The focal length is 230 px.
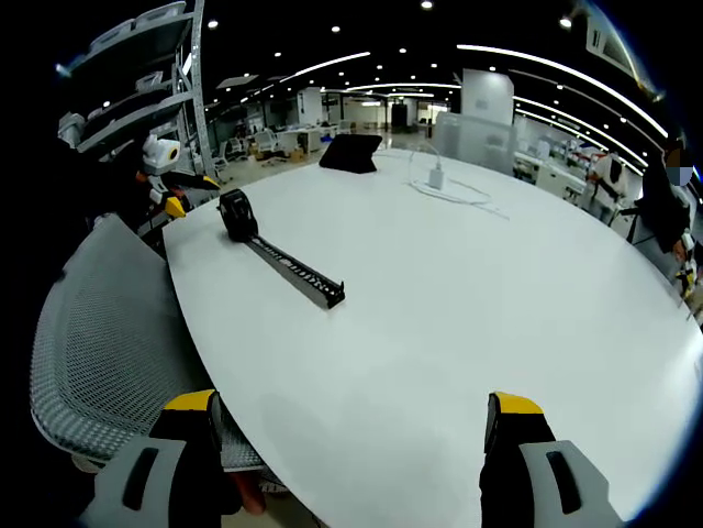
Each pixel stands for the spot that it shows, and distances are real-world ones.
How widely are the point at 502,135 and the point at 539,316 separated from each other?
3.601ft

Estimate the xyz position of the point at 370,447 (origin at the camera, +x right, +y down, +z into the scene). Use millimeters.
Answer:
(12, 118, 132)

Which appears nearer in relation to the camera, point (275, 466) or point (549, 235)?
point (275, 466)

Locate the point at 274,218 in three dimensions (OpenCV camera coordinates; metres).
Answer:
(-0.151, -0.112, 0.412)

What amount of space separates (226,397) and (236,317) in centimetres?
9.3

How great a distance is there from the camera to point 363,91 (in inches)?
180.21

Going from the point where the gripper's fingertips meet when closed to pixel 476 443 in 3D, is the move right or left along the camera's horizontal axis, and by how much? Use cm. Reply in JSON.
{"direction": "right", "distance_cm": 8.6}

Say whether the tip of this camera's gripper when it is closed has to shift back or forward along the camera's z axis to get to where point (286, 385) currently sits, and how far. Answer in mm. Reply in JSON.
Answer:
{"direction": "forward", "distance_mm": 45}

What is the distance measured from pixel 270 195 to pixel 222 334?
1.402 feet

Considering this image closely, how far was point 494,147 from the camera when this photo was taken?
0.868m

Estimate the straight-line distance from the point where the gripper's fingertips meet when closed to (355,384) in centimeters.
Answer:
5.1

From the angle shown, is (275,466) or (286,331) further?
(286,331)

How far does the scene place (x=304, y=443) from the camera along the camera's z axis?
13.4cm

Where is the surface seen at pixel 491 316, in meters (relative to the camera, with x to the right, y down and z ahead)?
(0.144, 0.040, 0.211)

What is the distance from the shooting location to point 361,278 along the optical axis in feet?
0.867

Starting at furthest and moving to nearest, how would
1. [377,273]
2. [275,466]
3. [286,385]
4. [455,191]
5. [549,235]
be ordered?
[455,191] → [549,235] → [377,273] → [286,385] → [275,466]

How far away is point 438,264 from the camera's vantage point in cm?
27.8

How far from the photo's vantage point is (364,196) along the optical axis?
45.5 cm

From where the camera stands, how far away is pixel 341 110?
4743 millimetres

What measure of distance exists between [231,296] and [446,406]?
0.253m

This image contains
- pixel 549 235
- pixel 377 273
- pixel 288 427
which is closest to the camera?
pixel 288 427

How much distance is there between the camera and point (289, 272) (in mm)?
280

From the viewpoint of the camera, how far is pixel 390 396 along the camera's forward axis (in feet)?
0.530

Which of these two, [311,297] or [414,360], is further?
[311,297]

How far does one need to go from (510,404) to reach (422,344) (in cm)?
11.3

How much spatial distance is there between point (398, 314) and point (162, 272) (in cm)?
42.2

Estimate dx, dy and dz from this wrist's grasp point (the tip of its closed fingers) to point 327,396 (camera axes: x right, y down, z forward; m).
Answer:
(-0.024, 0.030, 0.038)
